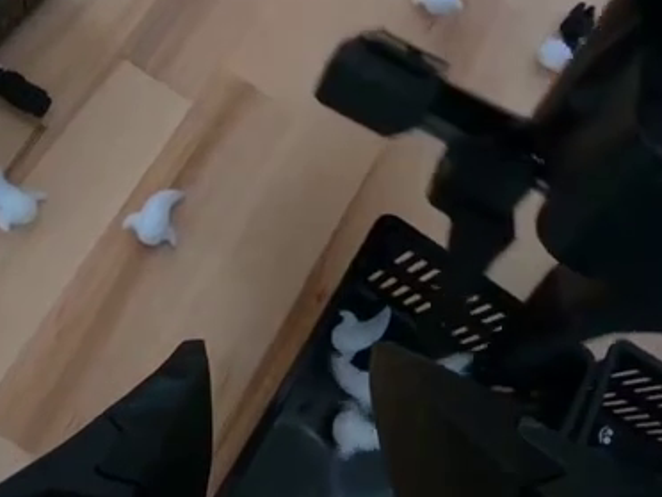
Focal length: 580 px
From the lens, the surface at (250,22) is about 0.30 metres away.
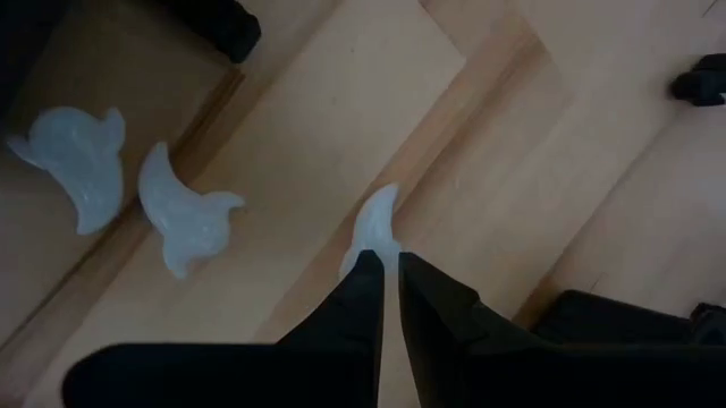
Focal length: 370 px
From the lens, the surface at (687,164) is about 0.18 metres away.
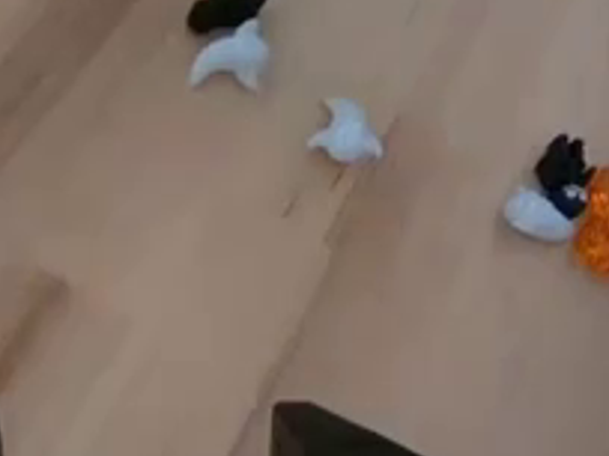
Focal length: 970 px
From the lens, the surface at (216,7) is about 0.38 metres away.
